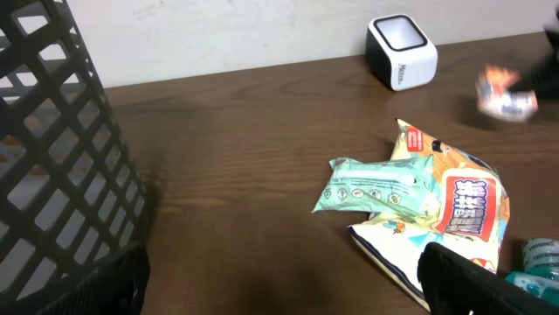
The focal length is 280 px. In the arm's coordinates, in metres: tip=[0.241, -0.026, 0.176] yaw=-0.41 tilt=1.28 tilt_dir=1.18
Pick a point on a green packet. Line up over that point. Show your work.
Green packet: at (387, 186)
Spot straight below the gripper: below the image
Offset right in the image ≈ 0.097 m
Offset up in the image ≈ 0.141 m
Image right, in the arm's axes = (cos(yaw), sin(yaw)) = (cos(-0.41), sin(-0.41)) = (0.917, -0.399)
Image up, in the arm's axes = (-sin(yaw), cos(yaw)) = (0.399, 0.917)
Move = offset right · image right + offset up · image up = 0.097 · (0.917, -0.399) + 0.141 · (0.399, 0.917) = (0.145, 0.091) m
Target = tip + move = (0.241, -0.026) + (0.145, 0.091) = (0.386, 0.065) m
Length of the move = √(0.145² + 0.091²) = 0.171 m
Already lined up (within 0.02 m)? 0.171 ≥ 0.02, so no
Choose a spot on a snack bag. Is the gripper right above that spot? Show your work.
Snack bag: at (466, 227)
Spot straight below the gripper: below the image
Offset right in the image ≈ 0.158 m
Offset up in the image ≈ 0.097 m
Image right, in the arm's axes = (cos(yaw), sin(yaw)) = (cos(-0.41), sin(-0.41)) = (0.917, -0.399)
Image up, in the arm's axes = (-sin(yaw), cos(yaw)) = (0.399, 0.917)
Move = offset right · image right + offset up · image up = 0.158 · (0.917, -0.399) + 0.097 · (0.399, 0.917) = (0.184, 0.026) m
Target = tip + move = (0.241, -0.026) + (0.184, 0.026) = (0.425, 0.000) m
Length of the move = √(0.184² + 0.026²) = 0.186 m
Lined up (within 0.02 m)? 0.186 ≥ 0.02, so no
